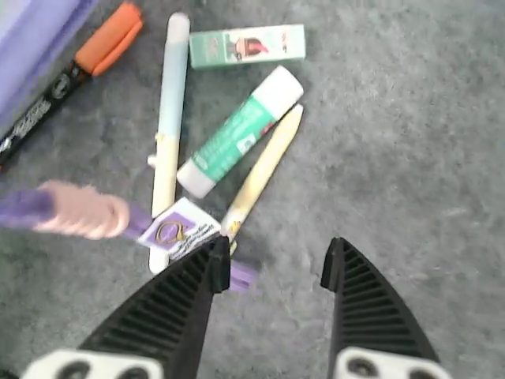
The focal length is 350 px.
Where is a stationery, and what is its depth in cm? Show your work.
Location: (237, 139)
Edges: (184, 188), (294, 78)
Size in pixels = sqrt((294 - 184)**2 + (188 - 78)**2) = 156 px
Physical size ~ 8.3 cm
Depth = focal length * physical size / size in pixels = 350 * 8.3 / 156 = 18.6 cm
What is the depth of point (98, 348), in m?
0.080
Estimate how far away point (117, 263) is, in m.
0.216
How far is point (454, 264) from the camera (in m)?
0.220
